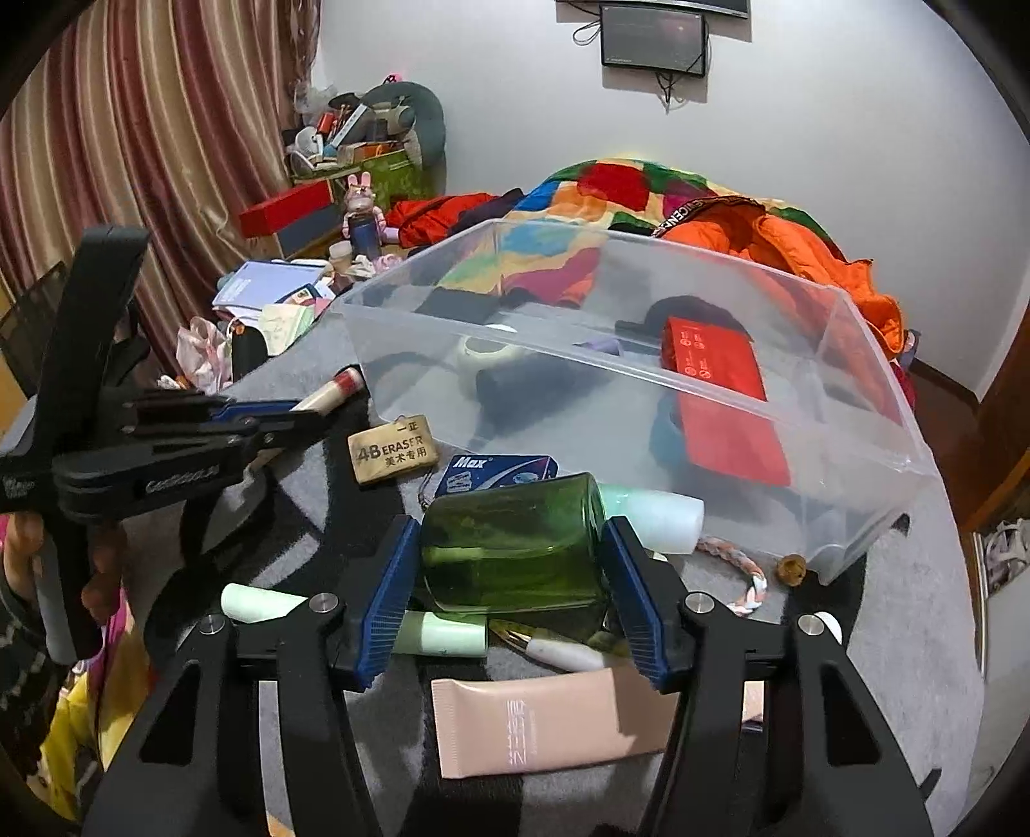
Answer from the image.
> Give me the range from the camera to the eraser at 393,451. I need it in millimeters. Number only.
180
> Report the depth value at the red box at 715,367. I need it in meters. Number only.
0.193
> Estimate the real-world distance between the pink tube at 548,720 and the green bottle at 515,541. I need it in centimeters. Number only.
5.4
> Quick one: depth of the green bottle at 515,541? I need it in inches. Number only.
4.2
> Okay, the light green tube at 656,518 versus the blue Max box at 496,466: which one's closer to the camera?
light green tube
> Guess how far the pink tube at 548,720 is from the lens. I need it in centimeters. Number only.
8.7
